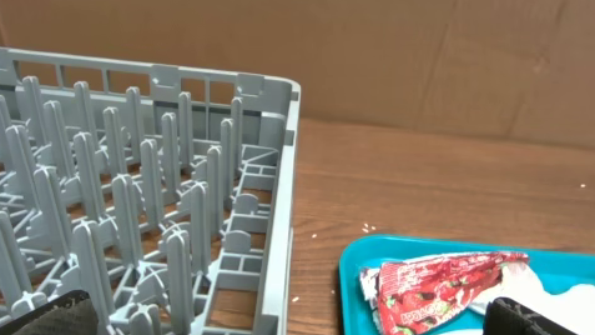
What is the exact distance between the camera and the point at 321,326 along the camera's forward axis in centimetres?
29.0

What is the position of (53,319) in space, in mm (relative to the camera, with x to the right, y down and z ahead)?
(-48, 29, 77)

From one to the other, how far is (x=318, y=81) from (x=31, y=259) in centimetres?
42.3

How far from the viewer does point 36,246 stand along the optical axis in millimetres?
295

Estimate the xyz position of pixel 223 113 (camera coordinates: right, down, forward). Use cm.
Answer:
(-8.4, -6.2, 46.2)

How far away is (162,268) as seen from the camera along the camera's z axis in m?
0.301

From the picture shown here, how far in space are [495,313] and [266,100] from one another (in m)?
0.385

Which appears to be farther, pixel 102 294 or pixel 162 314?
pixel 162 314

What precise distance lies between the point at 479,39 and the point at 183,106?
402 millimetres

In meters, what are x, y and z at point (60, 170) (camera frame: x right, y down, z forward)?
(-0.216, 0.003, 0.365)

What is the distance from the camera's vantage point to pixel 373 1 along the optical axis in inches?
20.89

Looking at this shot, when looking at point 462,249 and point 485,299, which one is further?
point 462,249

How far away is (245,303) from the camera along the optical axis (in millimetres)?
293

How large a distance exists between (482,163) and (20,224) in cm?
52.5

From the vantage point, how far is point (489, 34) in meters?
0.546

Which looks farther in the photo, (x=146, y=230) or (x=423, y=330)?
(x=146, y=230)

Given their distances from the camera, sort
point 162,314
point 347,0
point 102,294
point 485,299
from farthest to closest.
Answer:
1. point 347,0
2. point 485,299
3. point 162,314
4. point 102,294

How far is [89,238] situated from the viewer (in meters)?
0.227

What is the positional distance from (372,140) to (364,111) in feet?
0.200

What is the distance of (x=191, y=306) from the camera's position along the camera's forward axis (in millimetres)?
251

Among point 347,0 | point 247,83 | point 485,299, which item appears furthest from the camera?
point 347,0

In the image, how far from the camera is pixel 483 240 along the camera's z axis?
401 millimetres

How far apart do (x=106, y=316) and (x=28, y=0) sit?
50.9 cm
